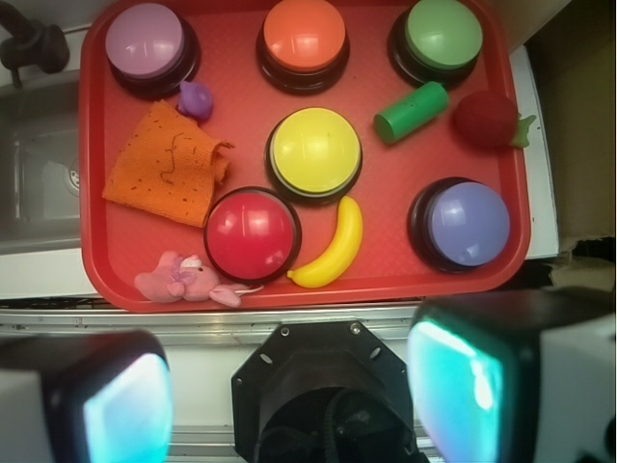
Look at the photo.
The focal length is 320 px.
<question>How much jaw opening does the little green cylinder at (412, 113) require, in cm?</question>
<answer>2.9 cm</answer>
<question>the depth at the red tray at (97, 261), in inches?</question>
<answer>11.0 in</answer>
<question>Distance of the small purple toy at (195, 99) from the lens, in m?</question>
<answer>0.282 m</answer>
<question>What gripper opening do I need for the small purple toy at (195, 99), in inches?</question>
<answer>1.2 in</answer>
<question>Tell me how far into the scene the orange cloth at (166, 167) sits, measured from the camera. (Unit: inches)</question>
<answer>10.6 in</answer>
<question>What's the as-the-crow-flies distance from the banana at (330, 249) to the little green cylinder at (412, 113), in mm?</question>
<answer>139 mm</answer>
